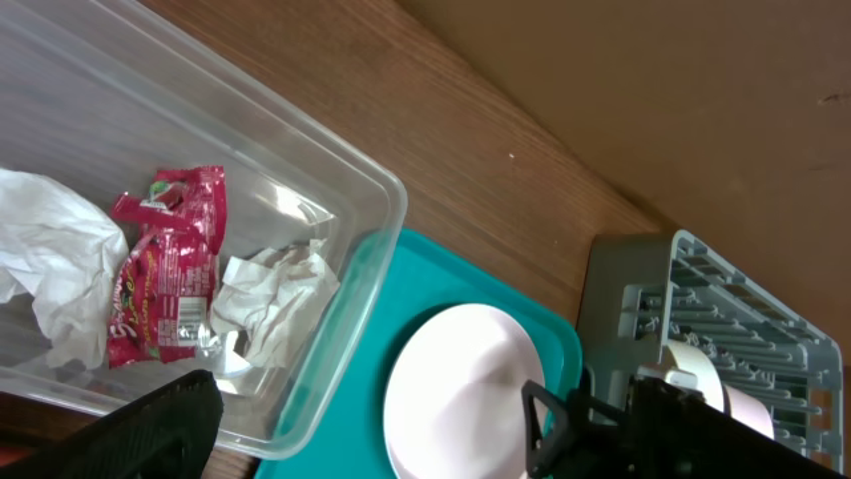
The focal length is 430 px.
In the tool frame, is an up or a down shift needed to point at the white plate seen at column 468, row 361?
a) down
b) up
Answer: a) down
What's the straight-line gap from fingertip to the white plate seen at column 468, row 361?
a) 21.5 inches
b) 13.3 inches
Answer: b) 13.3 inches
